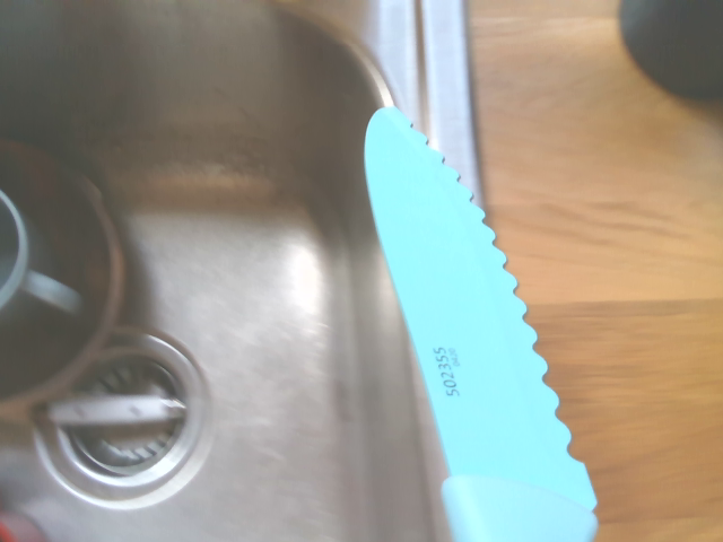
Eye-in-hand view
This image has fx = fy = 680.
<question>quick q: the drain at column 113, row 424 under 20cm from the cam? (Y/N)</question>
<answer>N.</answer>
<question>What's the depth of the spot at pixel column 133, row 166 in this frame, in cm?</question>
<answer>Around 51.3cm.</answer>
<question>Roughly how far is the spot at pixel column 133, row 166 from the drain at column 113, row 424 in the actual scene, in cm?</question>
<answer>Around 18.8cm.</answer>
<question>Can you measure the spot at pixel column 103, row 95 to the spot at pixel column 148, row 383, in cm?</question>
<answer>Around 20.2cm.</answer>
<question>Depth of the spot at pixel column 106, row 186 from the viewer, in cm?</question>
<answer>Around 51.0cm.</answer>
